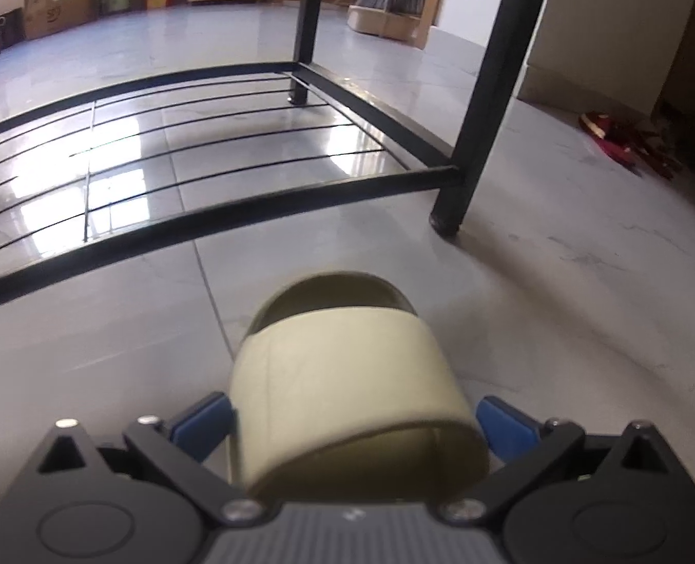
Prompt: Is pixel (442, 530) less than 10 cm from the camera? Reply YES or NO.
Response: YES

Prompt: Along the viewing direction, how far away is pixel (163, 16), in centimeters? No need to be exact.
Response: 126

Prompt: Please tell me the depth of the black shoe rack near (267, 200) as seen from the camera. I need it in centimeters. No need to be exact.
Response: 21

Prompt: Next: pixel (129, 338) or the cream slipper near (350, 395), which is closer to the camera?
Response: cream slipper near (350, 395)

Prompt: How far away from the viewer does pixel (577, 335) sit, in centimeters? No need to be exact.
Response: 26

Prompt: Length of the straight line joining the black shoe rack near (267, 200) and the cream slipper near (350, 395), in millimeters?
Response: 137

